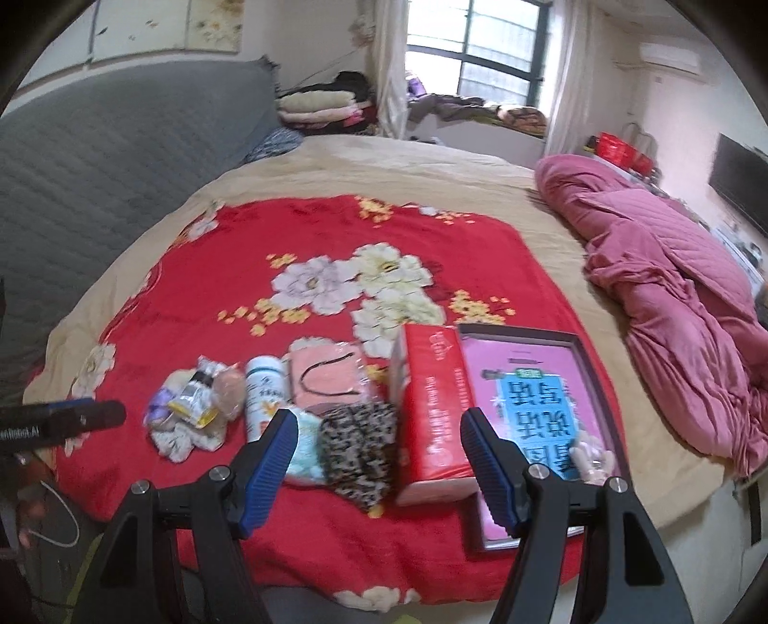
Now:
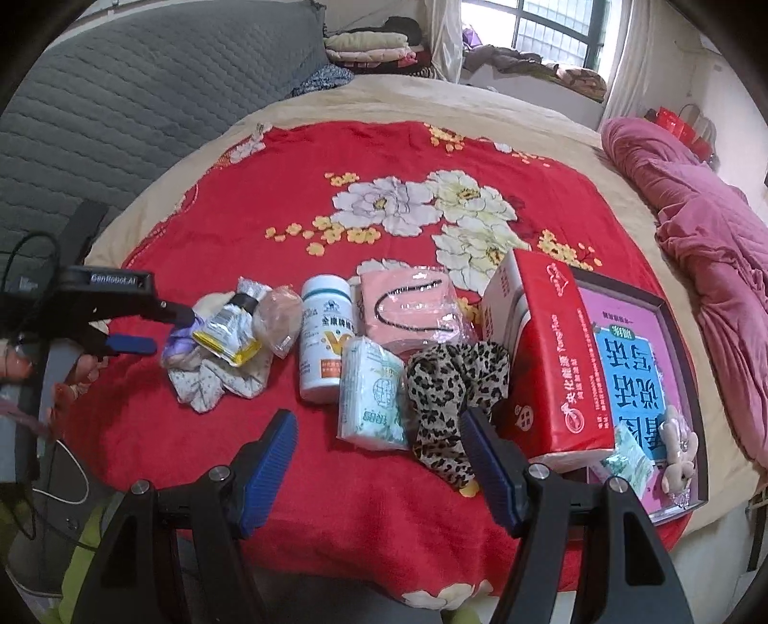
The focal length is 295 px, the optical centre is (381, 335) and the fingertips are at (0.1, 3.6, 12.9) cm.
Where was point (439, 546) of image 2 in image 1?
[357, 555]
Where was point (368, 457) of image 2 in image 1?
[298, 490]
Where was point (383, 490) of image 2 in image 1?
[309, 513]
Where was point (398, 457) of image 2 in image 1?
[320, 490]
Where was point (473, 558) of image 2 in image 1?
[385, 565]
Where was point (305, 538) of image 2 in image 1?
[256, 547]
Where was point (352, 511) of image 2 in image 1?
[287, 528]
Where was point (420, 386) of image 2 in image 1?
[328, 438]
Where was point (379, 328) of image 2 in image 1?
[303, 396]
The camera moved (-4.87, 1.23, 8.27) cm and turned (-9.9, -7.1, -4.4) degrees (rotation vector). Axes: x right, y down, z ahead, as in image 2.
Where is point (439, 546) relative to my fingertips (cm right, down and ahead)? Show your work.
Same point in image 1: (357, 555)
Lens distortion: too large to triangulate
Estimated depth ~ 16.8 cm
Right of the camera ~ 4.1 cm
Down from the camera ~ 15.1 cm
Offset = (right, down, depth) - fingertips = (4.1, 15.1, 16.8) - (0.1, 3.6, 12.9) = (4.0, 11.5, 3.9) cm
If I closed now, would that point be between the fingertips? no
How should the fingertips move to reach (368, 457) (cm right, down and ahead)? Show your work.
Same point in image 1: (298, 490)
Lens distortion: too large to triangulate
Estimated depth ~ 20.8 cm
Right of the camera ~ -0.9 cm
Down from the camera ~ 9.1 cm
Offset = (right, down, depth) - fingertips = (-0.9, 9.1, 20.8) - (0.1, 3.6, 12.9) = (-1.0, 5.5, 7.9) cm
If I closed now, would that point be between the fingertips? no
